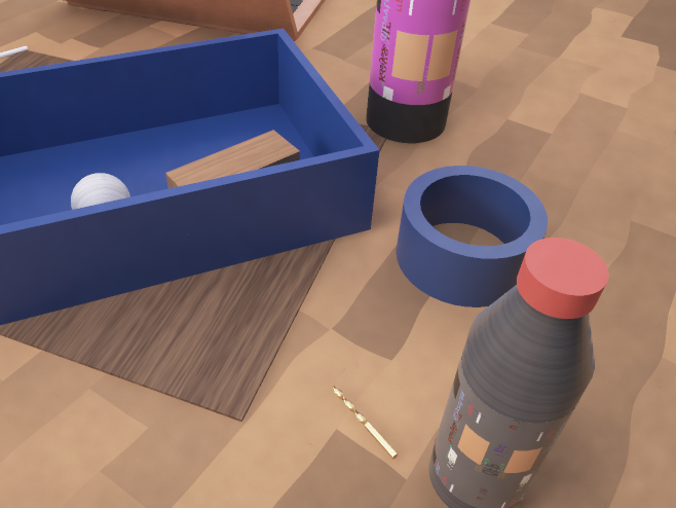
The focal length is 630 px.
Measured from the camera, point (475, 361) is 11 inches away.
Measured from the camera, point (576, 374) is 10 inches away.
Measured from the camera, point (416, 13) is 19 inches away.
Measured from the camera, the bottle @ (518, 382) is 10 inches away.
Measured from the camera, point (588, 394) is 16 inches away.
